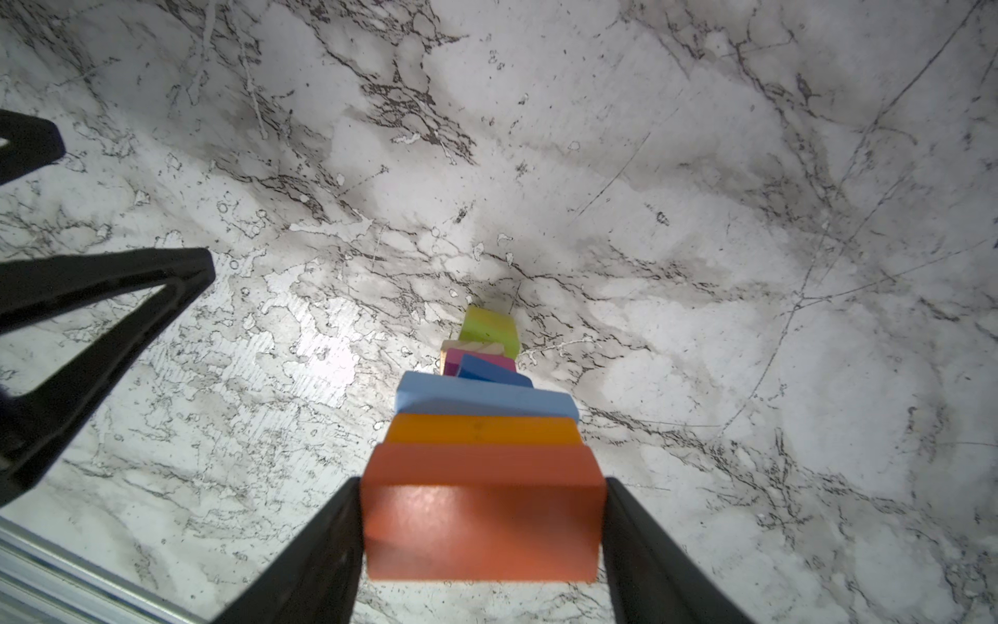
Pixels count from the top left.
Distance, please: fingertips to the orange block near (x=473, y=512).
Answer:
1 cm
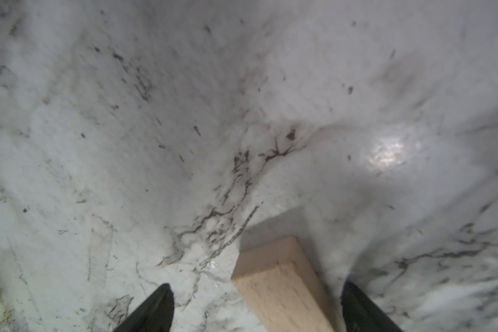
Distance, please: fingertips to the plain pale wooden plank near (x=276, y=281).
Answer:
2 cm
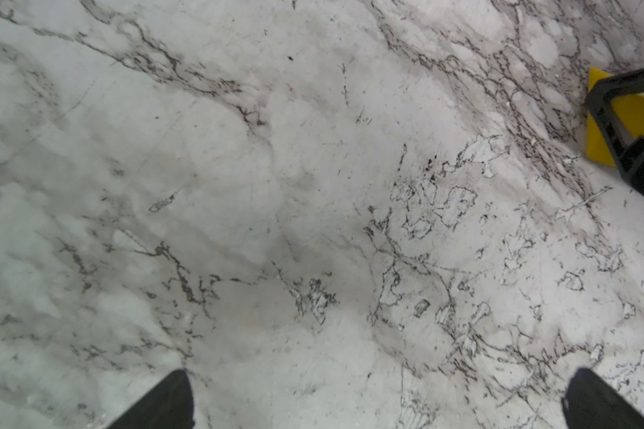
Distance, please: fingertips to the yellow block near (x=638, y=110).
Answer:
22 cm
